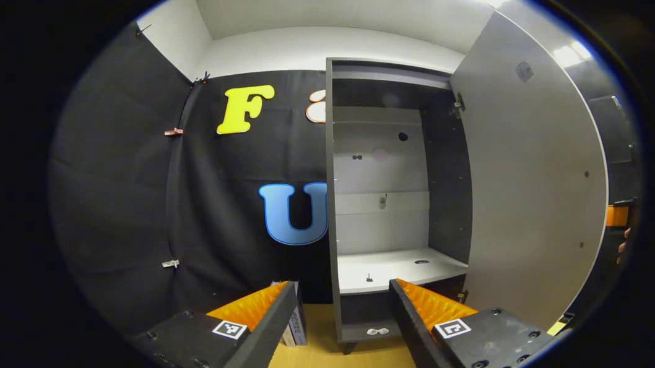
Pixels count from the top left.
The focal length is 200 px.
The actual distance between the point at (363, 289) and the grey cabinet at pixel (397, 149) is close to 561mm.
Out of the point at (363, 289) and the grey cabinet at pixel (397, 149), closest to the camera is the point at (363, 289).
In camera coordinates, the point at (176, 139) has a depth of 780mm.
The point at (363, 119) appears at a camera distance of 716mm.
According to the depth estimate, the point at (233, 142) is 847mm from the camera.
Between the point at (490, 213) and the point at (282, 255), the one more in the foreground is the point at (490, 213).
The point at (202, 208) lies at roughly 795mm from the camera.
